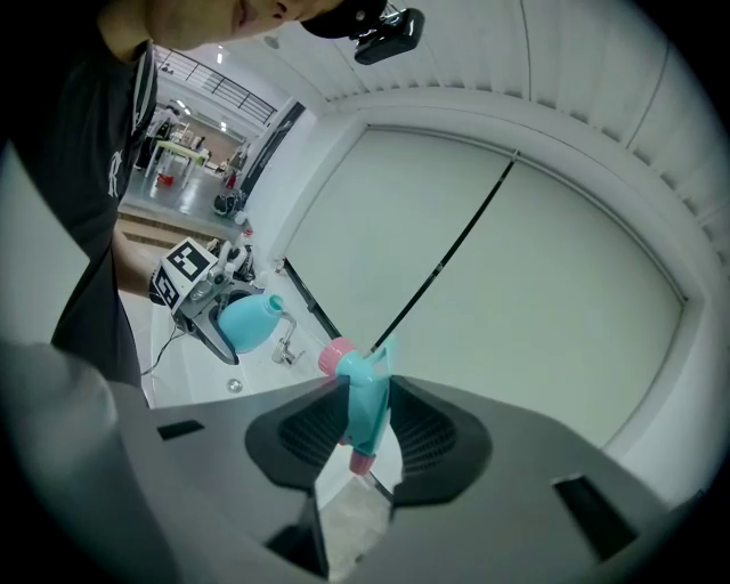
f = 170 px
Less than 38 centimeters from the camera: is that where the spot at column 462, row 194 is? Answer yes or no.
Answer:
no
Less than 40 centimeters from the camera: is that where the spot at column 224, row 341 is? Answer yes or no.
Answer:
yes
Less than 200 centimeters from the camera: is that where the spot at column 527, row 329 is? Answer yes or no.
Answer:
yes
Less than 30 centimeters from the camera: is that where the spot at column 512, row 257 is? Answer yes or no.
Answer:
no
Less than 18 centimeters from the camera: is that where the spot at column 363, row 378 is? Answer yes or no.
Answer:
yes
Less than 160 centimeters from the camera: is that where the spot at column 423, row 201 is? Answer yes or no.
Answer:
yes
